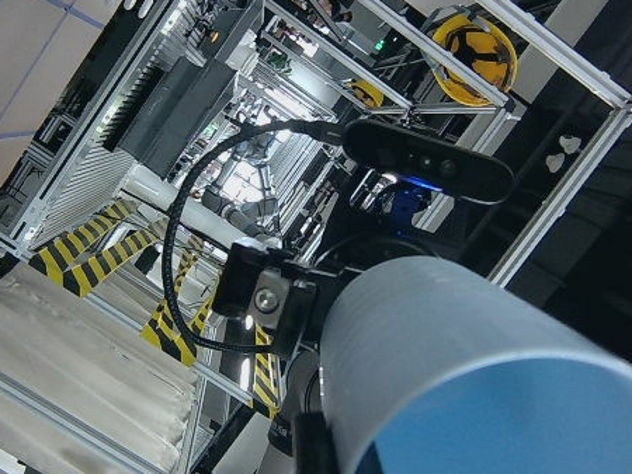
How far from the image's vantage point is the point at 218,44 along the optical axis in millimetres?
2101

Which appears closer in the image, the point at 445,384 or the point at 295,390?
the point at 445,384

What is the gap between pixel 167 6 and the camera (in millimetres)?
1731

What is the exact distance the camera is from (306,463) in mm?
133

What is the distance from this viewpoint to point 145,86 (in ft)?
6.263

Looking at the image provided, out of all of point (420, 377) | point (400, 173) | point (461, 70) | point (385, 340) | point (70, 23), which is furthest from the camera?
point (461, 70)

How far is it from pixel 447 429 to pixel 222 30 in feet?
6.778

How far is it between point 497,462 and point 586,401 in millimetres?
36

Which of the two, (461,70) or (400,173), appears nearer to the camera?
(400,173)

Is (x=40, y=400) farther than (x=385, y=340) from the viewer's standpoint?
Yes

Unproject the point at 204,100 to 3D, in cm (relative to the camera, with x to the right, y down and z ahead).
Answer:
(-33.8, -41.5, 194.7)

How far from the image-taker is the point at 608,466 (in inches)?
6.03

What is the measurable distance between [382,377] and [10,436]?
2274 mm

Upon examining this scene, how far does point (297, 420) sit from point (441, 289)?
4.8 cm

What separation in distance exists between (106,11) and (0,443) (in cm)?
158.1

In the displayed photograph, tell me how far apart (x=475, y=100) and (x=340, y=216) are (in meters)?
1.659

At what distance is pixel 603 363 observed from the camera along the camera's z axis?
12.6 cm

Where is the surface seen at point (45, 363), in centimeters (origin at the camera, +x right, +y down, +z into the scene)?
(-109.6, 51.6, 260.0)

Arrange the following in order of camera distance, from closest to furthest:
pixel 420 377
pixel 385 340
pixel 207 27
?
pixel 420 377, pixel 385 340, pixel 207 27

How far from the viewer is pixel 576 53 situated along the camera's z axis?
1222 mm

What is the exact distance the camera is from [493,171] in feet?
1.073

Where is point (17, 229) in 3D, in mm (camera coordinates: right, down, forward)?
(-848, -22, 1809)

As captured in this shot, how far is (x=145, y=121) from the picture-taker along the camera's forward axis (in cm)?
193.1
